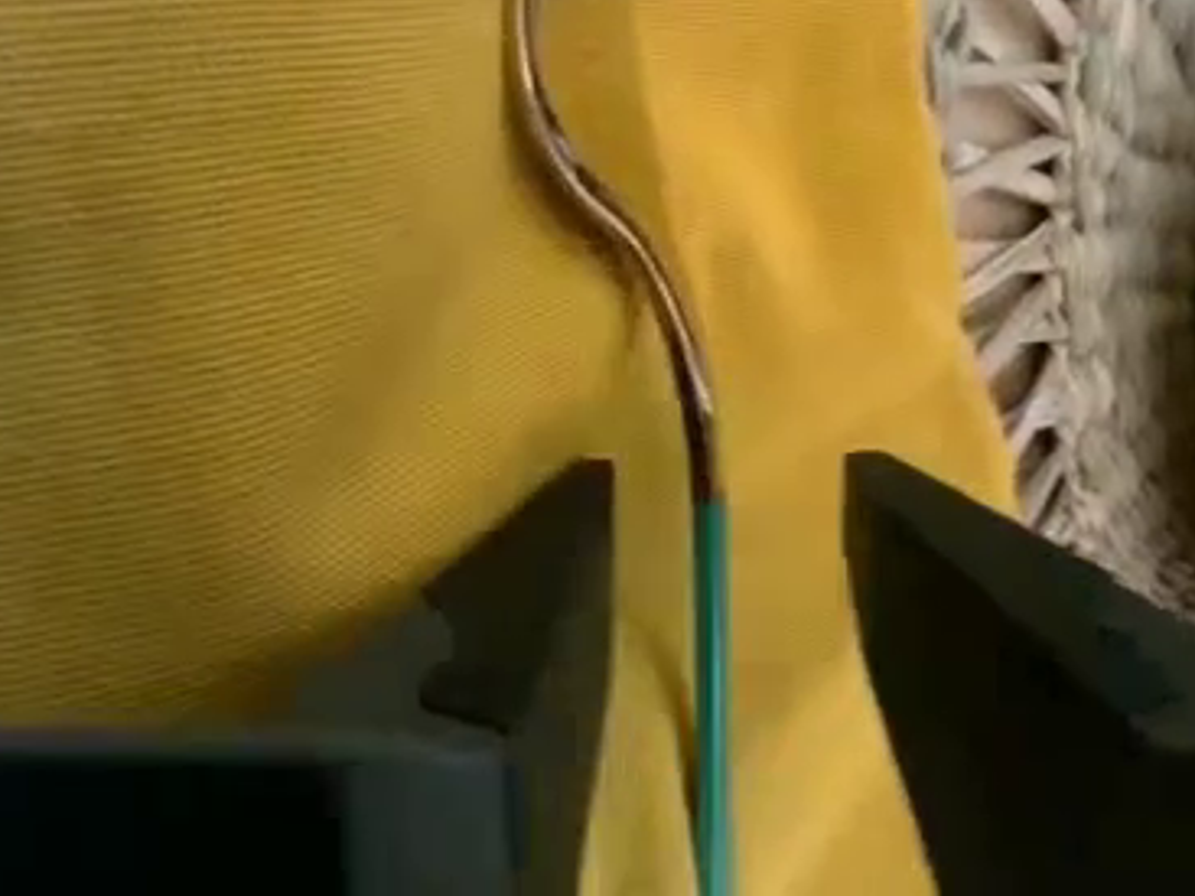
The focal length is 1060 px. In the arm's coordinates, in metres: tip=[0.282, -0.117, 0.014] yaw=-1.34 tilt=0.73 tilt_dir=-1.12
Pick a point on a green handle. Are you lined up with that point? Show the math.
Green handle: pixel (711, 669)
Spot straight below the gripper: (703, 493)
Error right in the picture: about 0.001 m
Error up in the picture: about -0.021 m
Picture right, in the arm's axes = (cos(yaw), sin(yaw)) = (cos(-1.34), sin(-1.34)) = (0.229, -0.973)
Picture up, in the arm's axes = (-sin(yaw), cos(yaw)) = (0.973, 0.229)
Move = error right * picture right + error up * picture up = 0.001 * (0.229, -0.973) + (-0.021) * (0.973, 0.229) = (-0.020, -0.006) m
Target = tip + move = (0.282, -0.117) + (-0.020, -0.006) = (0.262, -0.123) m
Length of the move = sqrt((-0.020)^2 + (-0.006)^2) = 0.021 m
Lined up (within 0.02 m)? 0.021 >= 0.02, so no
